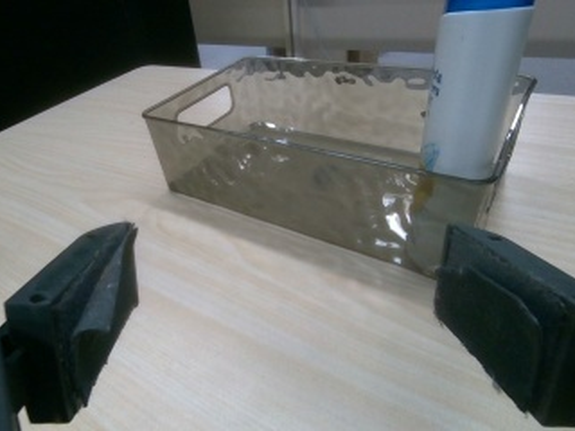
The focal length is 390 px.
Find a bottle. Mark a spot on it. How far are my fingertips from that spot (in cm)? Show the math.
Where the fingertips would meet: at (279, 238), depth: about 11.2 cm
Bottle: at (475, 85), depth: about 17.1 cm
Ahead = object depth - fingertip depth = 17.1 - 11.2 = 5.9 cm
Right of the fingertips: about 9.1 cm
Down from the fingertips: about -6.4 cm
Total distance = sqrt(ahead^2 + right^2 + down^2) = sqrt(5.9^2 + 9.1^2 + (-6.4)^2) = 12.6 cm
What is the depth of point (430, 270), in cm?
24.0
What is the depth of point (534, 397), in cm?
6.9
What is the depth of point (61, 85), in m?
1.202
